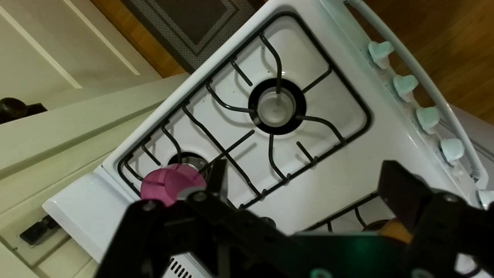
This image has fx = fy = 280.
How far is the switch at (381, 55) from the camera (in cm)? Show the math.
Physical size ≈ 3.5 cm
Edge pixels: (381, 43), (381, 68)
Apparent size = 68 - 43 = 25 px
Distance = focal length × physical size / apparent size = 280 × 3.5 / 25 = 39.2 cm
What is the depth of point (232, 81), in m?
0.467
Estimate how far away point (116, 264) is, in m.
0.081
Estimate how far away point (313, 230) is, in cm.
52.7
